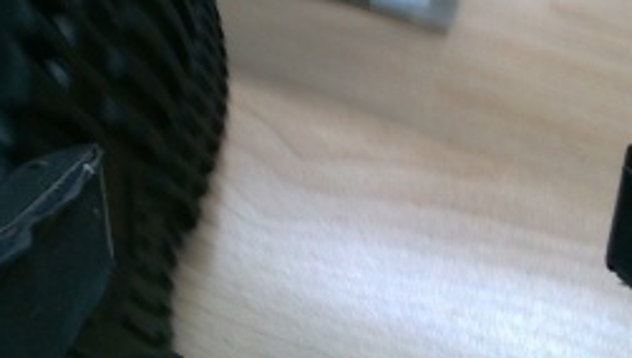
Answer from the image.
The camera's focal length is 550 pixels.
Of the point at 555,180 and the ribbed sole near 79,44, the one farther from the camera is the point at 555,180.
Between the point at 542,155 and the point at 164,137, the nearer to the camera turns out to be the point at 164,137.
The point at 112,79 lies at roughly 0.12 m from the camera.
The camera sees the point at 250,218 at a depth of 0.18 m.
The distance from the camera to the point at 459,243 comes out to 0.18 m.
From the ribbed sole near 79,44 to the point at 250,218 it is 0.09 m.
